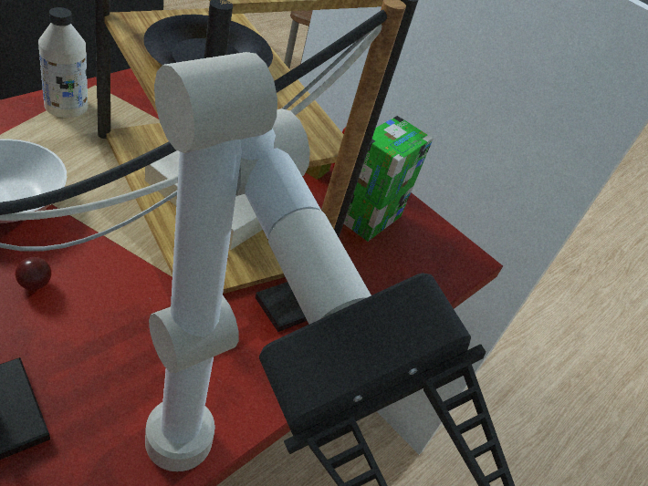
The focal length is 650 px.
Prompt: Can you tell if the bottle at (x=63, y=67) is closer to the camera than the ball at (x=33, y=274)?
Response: no

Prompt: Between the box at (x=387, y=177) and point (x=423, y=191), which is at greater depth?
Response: point (x=423, y=191)

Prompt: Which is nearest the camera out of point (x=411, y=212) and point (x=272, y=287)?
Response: point (x=272, y=287)

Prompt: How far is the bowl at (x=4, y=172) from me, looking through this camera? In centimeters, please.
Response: 88.9

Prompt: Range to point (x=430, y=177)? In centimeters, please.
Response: 135.0

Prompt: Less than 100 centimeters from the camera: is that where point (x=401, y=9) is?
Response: yes

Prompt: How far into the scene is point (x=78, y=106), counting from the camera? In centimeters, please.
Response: 100.9

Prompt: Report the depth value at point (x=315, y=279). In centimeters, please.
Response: 38.9

